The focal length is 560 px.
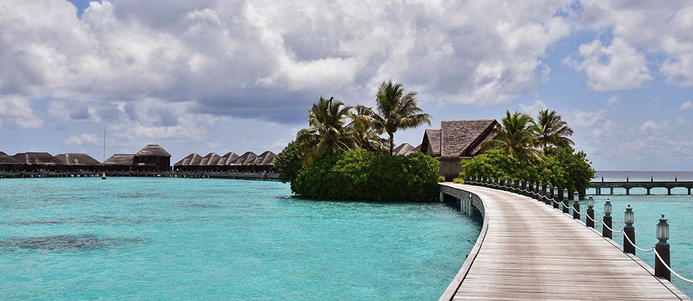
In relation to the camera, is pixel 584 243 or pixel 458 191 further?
pixel 458 191

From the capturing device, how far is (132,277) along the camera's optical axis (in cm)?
1363

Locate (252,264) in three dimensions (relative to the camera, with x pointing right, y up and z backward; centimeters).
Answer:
(-257, -312, -1530)

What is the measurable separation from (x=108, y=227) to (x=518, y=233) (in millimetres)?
17827

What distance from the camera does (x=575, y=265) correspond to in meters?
9.64

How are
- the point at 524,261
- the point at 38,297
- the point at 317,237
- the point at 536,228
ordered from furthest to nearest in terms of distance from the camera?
the point at 317,237 > the point at 536,228 > the point at 38,297 > the point at 524,261

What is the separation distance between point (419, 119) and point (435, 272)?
2591 centimetres

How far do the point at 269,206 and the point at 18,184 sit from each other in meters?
54.3

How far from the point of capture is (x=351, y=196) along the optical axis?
39125 mm

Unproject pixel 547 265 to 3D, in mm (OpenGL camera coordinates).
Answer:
(3442, -1973, -9562)

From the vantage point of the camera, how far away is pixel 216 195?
49.2 m

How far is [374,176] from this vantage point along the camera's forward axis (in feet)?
125

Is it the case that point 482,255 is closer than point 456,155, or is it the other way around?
point 482,255

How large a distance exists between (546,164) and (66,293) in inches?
1376

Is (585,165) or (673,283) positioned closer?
(673,283)

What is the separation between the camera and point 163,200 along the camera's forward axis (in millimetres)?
42781

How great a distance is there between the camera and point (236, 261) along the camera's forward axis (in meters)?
15.8

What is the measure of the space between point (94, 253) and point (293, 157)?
29.8 meters

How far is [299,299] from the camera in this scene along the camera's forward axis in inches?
458

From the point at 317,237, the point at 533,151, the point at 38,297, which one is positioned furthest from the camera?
the point at 533,151

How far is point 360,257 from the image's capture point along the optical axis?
16.2 meters

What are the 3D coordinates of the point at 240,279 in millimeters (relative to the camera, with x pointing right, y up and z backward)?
(-2533, -3098, -13406)

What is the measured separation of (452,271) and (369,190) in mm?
24524
